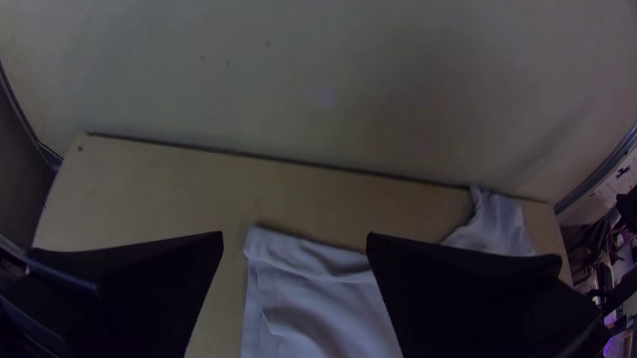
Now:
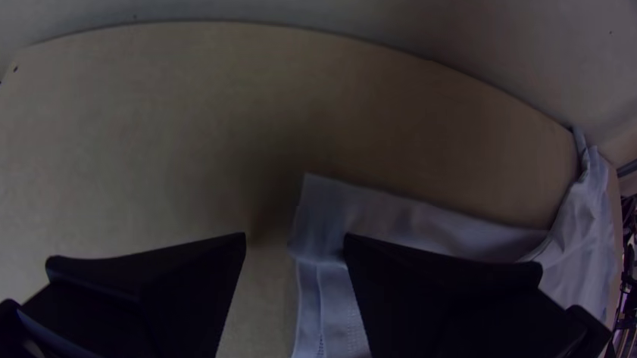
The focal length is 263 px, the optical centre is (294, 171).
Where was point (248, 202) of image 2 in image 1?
[230, 238]
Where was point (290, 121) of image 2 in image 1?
[249, 205]
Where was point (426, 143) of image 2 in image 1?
[317, 213]
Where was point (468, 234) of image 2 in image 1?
[340, 256]
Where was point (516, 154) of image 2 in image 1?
[391, 215]
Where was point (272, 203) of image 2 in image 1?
[240, 238]
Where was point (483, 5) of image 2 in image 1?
[355, 133]
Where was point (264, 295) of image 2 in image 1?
[236, 276]
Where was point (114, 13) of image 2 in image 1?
[155, 134]
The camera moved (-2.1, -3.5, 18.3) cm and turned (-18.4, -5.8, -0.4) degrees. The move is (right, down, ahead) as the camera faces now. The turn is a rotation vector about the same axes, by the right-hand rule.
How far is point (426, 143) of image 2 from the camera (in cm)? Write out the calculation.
Same point in image 1: (317, 213)
Lens distortion: too large to triangulate
Depth ~ 15.6 cm
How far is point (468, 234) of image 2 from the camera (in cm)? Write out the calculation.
Same point in image 1: (340, 256)
Lens distortion: too large to triangulate
Depth ~ 13.5 cm
